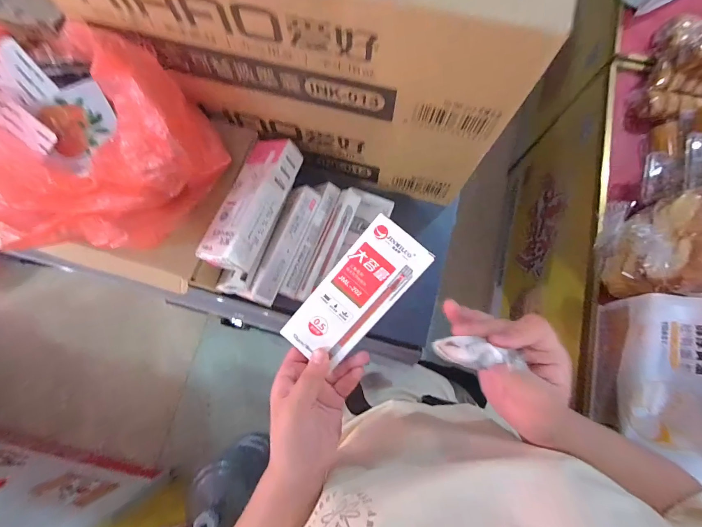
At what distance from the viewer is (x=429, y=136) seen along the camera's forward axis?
31.3 cm

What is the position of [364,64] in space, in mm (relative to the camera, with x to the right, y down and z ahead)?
(11, -160, 254)

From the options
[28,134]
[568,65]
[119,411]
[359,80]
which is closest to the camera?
[359,80]

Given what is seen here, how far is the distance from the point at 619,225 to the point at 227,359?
1431mm

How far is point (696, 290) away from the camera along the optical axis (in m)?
0.587

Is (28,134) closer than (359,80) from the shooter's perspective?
No

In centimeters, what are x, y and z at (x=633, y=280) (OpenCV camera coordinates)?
(63.7, 3.9, 71.5)

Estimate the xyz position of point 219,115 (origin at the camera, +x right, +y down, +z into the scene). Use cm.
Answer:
(-15.6, -17.5, 37.4)

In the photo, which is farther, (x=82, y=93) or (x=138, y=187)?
(x=82, y=93)

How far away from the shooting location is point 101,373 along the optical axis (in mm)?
1487

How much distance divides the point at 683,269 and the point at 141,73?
88.8 cm

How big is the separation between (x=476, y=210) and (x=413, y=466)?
168.1 cm

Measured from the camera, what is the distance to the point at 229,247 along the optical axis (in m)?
0.317

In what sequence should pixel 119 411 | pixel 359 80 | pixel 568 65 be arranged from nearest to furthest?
pixel 359 80
pixel 568 65
pixel 119 411

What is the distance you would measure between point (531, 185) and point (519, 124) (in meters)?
0.370

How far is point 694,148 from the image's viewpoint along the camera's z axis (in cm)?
69.8

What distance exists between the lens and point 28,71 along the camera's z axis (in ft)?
1.090

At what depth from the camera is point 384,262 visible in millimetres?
275

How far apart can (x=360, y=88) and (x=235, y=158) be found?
0.574 feet

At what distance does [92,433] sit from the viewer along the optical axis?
1.419 m

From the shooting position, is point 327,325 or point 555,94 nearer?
point 327,325

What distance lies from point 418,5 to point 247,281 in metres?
0.286

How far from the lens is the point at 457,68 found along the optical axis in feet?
0.771
